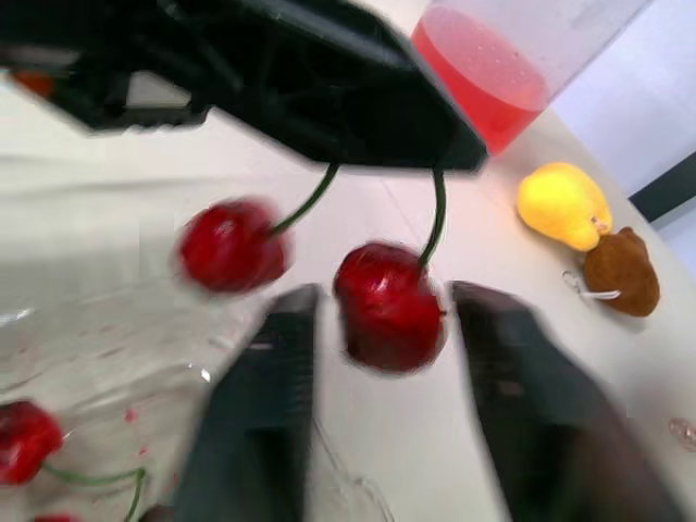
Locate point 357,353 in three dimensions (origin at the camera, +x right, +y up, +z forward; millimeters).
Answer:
(1, -20, 91)

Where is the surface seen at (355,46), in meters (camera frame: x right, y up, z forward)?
(0.001, 0.033, 0.065)

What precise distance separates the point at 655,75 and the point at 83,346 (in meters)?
0.770

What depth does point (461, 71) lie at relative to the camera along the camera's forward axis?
38.8 cm

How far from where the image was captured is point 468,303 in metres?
0.089

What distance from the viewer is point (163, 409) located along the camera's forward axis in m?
0.201

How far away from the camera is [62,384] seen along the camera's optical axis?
19.2cm

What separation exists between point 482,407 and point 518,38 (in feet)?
1.209

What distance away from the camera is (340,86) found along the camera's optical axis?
0.222 feet

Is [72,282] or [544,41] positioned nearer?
[72,282]

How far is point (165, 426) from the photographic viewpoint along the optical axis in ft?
0.650

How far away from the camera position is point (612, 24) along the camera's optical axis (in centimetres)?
35.2

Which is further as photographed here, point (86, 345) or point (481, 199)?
point (481, 199)

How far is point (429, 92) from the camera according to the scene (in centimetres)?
6.6

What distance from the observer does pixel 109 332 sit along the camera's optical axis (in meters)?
0.212

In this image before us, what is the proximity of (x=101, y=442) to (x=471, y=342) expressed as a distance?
17.6 cm

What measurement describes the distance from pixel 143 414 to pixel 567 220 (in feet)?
1.190

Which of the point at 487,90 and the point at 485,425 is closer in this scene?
the point at 485,425

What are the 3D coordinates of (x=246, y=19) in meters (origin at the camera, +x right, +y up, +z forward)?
(-0.016, 0.036, 0.063)

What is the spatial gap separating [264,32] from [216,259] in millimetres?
57

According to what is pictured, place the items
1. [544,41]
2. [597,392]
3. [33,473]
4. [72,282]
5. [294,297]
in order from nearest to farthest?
[597,392]
[294,297]
[33,473]
[72,282]
[544,41]

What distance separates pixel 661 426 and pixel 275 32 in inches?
16.35

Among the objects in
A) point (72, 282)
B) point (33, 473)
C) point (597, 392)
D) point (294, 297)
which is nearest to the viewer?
point (597, 392)
